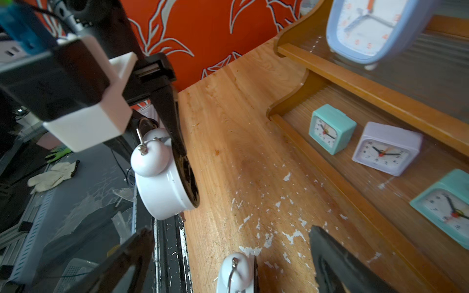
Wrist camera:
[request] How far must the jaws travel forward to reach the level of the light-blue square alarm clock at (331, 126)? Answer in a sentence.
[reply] The light-blue square alarm clock at (331, 126) lies ahead of the gripper tips, along the gripper axis, by 18.4 cm.
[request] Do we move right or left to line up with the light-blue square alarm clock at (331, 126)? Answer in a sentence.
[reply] Compared with the jaws, the light-blue square alarm clock at (331, 126) is off to the right.
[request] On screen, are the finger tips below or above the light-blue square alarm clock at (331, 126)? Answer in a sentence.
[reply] The finger tips appear below the light-blue square alarm clock at (331, 126) in the camera image.
